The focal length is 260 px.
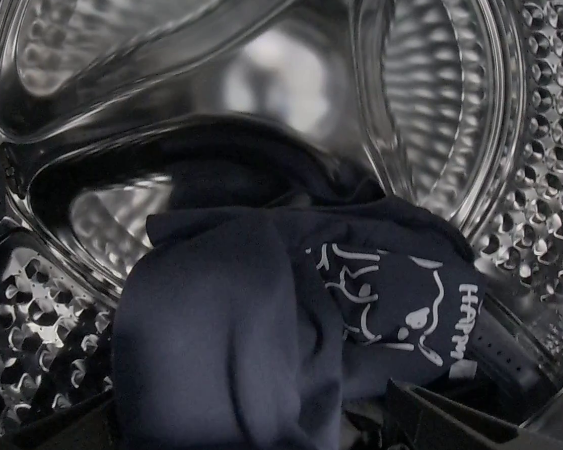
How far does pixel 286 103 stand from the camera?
16.9cm

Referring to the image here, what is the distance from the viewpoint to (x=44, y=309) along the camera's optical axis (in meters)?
0.161

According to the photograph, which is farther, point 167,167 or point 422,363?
point 167,167

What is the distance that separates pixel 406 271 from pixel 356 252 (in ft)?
0.103

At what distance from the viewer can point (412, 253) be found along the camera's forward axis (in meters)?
0.153

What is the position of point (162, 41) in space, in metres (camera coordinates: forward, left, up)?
(0.138, 0.072, 0.118)

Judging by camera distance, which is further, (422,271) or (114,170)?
(114,170)

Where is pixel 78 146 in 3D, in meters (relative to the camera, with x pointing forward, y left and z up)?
(0.156, 0.146, 0.061)

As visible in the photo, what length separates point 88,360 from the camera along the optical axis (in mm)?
167

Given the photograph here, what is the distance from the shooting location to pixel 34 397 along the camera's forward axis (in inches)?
4.31

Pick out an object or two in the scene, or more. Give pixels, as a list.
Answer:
- crumpled navy garment [239, 371]

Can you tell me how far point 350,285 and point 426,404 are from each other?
86mm

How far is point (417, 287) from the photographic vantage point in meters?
0.140

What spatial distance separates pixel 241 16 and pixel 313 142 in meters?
0.096

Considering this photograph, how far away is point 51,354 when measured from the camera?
0.470 ft

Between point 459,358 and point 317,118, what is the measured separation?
0.183 meters

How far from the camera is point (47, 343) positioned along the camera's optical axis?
0.480ft
